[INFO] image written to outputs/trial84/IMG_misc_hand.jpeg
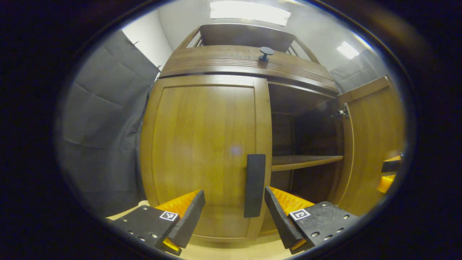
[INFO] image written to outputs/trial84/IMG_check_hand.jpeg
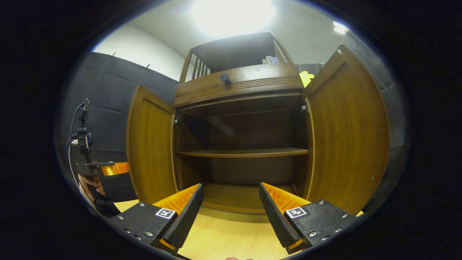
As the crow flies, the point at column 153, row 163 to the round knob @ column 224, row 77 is 16.5 inches.
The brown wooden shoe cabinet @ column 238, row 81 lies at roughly 15.3 inches from the camera.
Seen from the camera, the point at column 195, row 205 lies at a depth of 4.0 inches.
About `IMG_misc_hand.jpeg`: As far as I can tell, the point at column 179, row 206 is 3.1 inches from the camera.
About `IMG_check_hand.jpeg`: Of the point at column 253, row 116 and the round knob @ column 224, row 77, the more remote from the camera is the point at column 253, row 116.
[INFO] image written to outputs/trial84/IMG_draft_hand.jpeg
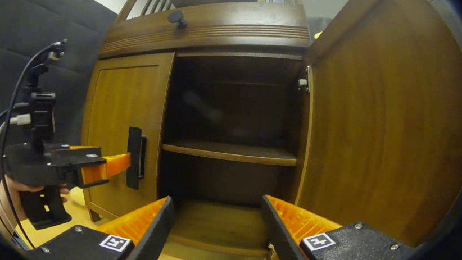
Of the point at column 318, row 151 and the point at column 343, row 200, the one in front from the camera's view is the point at column 343, row 200.
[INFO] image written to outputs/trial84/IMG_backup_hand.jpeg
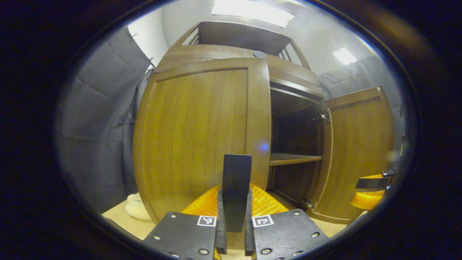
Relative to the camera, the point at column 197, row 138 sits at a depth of 5.8 inches.
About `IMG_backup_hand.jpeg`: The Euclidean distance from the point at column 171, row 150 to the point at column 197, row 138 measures 1.8 inches.
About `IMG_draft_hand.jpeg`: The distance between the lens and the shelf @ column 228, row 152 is 12.7 inches.
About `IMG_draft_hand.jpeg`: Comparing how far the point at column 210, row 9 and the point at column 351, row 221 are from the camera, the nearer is the point at column 351, row 221.
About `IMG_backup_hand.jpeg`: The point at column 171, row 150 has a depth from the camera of 5.8 inches.
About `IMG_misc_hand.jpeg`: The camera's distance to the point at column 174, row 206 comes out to 3.0 inches.
